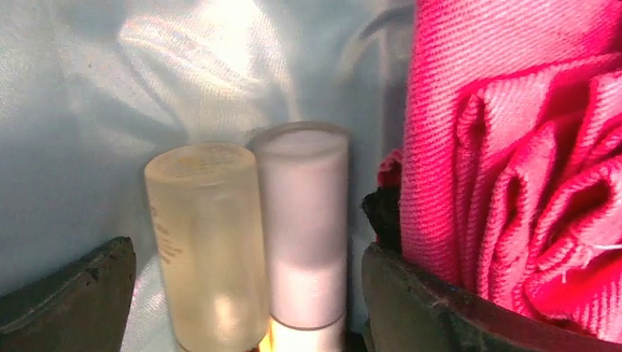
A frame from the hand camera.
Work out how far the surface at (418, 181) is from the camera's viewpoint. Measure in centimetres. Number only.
10.4
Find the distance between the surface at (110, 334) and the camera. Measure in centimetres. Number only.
12.4
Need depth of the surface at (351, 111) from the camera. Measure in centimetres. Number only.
16.2
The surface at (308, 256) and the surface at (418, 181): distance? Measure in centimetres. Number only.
6.6
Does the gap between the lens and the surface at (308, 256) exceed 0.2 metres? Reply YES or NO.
NO
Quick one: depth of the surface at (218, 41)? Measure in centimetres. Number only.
14.5
